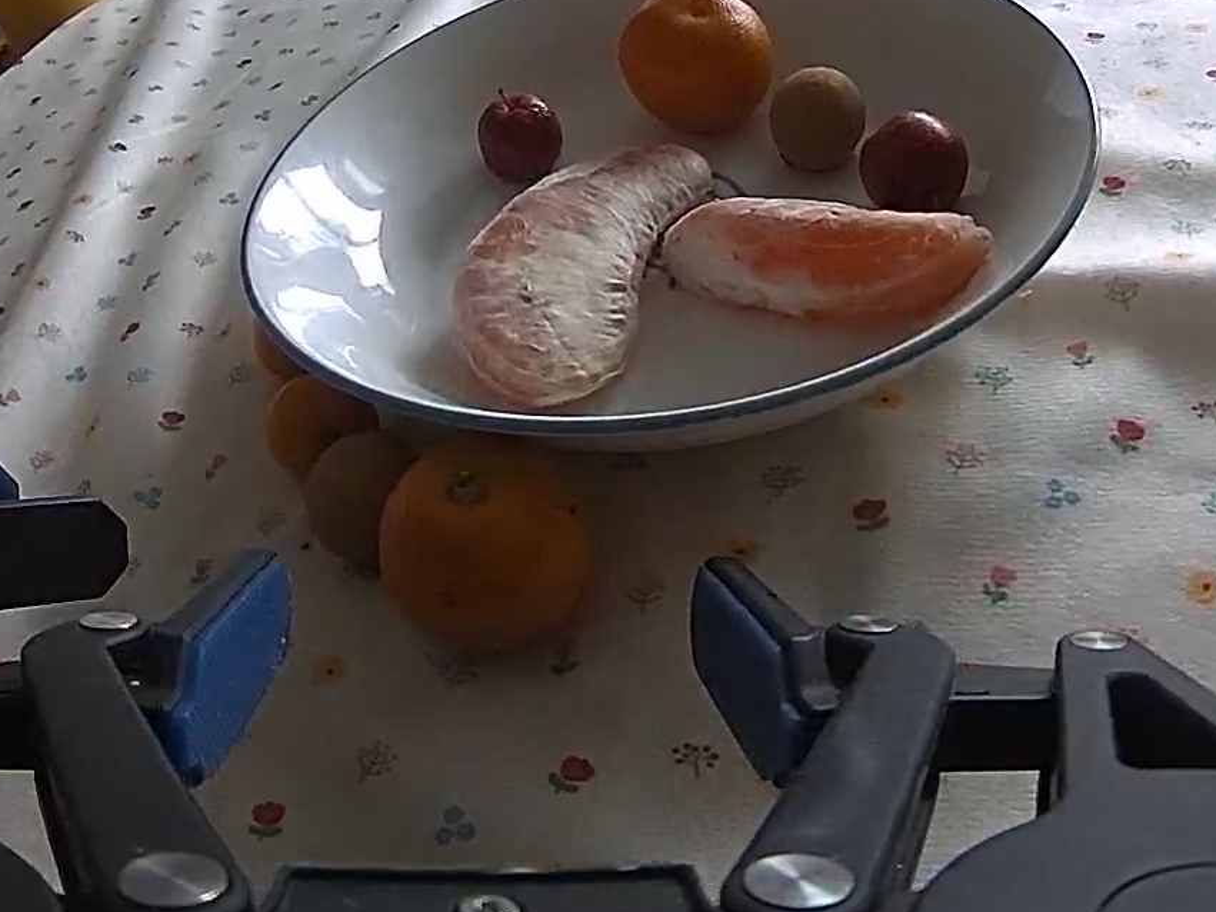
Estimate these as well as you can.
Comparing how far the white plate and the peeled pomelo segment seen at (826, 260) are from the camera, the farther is the white plate.
